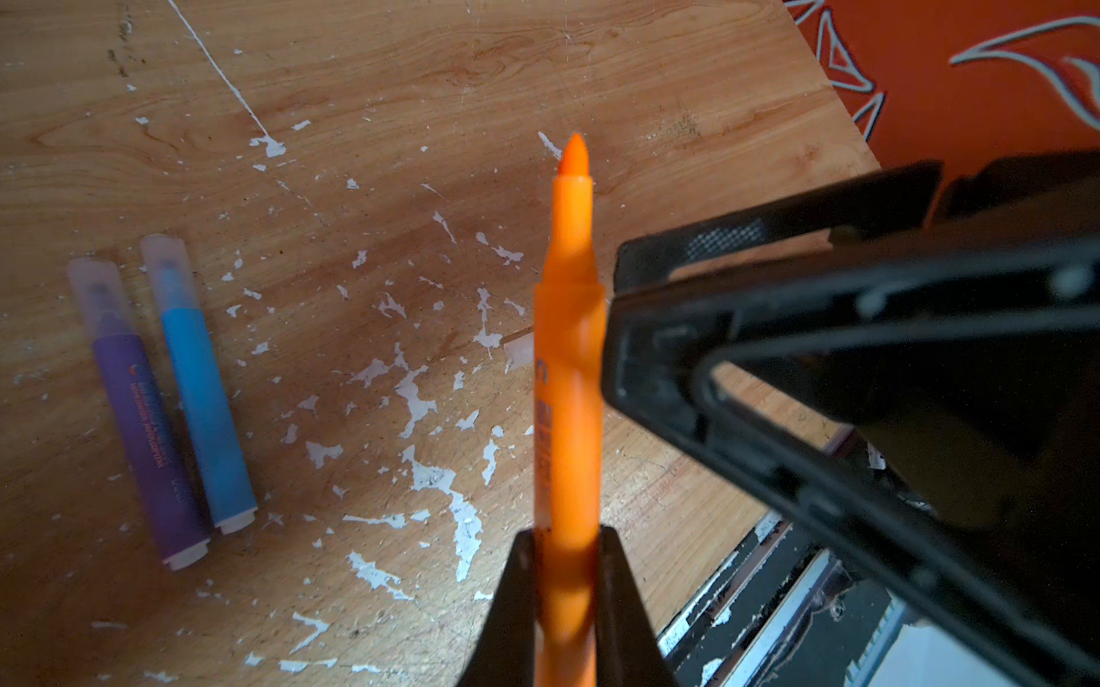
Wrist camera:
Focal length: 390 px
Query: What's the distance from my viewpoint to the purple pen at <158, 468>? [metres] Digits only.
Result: 0.165
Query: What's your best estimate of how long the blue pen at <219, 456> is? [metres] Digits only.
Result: 0.135
